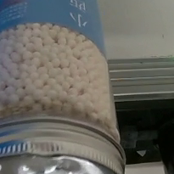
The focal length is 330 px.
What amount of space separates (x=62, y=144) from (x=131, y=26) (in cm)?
16.5

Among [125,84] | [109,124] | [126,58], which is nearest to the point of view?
[109,124]

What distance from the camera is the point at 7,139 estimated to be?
10.0cm

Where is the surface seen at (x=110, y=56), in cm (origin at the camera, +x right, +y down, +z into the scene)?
(1.9, -2.4, 26.7)

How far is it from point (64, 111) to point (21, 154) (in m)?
0.021

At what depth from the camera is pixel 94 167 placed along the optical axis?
0.333ft

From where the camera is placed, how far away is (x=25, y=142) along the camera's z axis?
0.098 metres

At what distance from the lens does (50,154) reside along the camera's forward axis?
0.096m

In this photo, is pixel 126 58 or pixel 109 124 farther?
pixel 126 58

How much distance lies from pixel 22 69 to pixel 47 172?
3.9 centimetres

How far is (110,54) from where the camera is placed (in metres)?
0.265

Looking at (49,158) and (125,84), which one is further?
(125,84)

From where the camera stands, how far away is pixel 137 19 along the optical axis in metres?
0.242

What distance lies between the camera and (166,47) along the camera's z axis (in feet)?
0.864

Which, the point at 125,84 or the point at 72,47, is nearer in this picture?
the point at 72,47

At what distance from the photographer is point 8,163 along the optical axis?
0.098m

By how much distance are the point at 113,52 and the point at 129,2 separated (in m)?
0.044

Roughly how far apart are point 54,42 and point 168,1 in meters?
0.131

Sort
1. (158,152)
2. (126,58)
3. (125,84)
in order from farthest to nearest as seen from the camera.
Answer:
(158,152), (125,84), (126,58)

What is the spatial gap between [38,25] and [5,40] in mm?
14

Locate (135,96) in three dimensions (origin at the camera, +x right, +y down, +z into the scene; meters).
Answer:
(0.044, 0.009, 0.299)

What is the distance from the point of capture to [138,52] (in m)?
0.265

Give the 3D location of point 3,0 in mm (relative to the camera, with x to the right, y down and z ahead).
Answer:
(-38, -39, 157)
